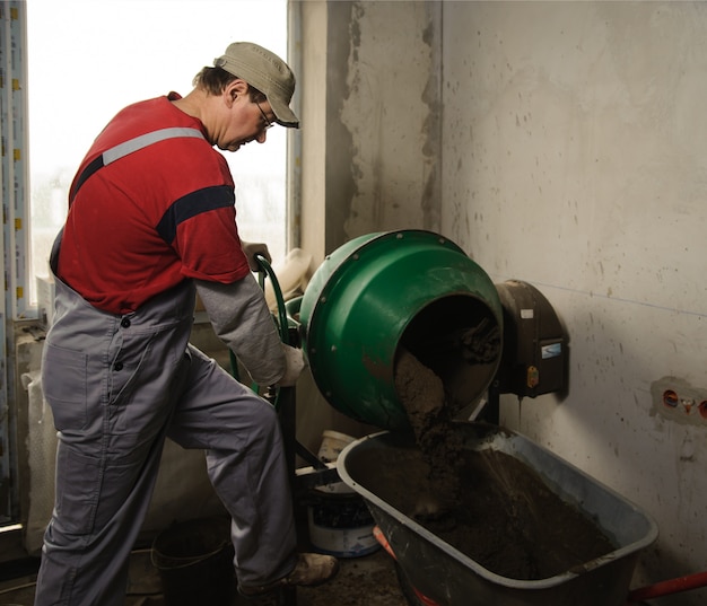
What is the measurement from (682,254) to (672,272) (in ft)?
0.19

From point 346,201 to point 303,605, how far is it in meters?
1.55

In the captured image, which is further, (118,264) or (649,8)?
(649,8)

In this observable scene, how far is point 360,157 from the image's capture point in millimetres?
2648

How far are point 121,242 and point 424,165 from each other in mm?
1698

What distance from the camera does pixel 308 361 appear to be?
1.71 metres

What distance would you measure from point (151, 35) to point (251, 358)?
1.50 m

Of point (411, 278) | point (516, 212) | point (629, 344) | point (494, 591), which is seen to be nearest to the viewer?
point (494, 591)

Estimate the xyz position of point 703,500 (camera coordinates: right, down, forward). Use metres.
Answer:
(0.95, 0.53, 1.68)

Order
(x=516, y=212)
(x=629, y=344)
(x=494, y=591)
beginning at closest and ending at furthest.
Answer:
(x=494, y=591) < (x=629, y=344) < (x=516, y=212)

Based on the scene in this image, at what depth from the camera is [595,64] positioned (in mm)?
1929

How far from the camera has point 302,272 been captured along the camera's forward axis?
2.60 m

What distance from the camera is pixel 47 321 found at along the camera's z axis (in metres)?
2.13

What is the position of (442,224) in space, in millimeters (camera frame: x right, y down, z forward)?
(400, -356, 2803)

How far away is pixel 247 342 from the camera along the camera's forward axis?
58.0 inches

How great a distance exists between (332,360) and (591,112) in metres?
1.14

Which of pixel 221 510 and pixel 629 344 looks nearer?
pixel 629 344

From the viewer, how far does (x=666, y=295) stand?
1.74 meters

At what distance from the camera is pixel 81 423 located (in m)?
1.42

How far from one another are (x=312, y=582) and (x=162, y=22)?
2.05m

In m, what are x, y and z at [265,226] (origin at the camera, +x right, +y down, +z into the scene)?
(-0.38, -0.34, 2.72)

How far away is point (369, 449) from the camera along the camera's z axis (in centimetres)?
176
